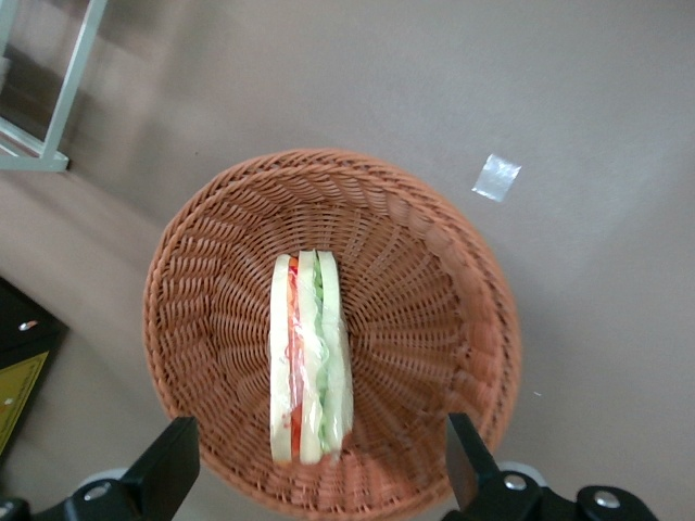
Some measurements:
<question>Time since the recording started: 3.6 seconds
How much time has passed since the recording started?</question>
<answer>3.6 seconds have passed since the recording started.</answer>
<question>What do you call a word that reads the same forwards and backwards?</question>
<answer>A palindrome</answer>
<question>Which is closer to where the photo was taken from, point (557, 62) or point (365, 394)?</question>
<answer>Point (557, 62) is the nearer one.</answer>
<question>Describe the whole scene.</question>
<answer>A round, reddish-brown woven basket sits on a plain grey surface with a wrapped sandwich inside it. Two black gripper fingers reach in from the bottom of the view. A small shiny patch, part of a pale frame and a black and yellow object are also visible around the basket.</answer>
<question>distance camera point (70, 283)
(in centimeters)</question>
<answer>It's roughly 42.5 cm from the lens.</answer>
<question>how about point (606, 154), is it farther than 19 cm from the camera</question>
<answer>Yes.</answer>
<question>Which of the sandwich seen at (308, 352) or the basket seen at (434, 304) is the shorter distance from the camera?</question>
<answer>That would be the sandwich.</answer>
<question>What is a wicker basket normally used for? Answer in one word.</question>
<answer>Storage</answer>
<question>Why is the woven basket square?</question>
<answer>It isn't square; it's round.</answer>
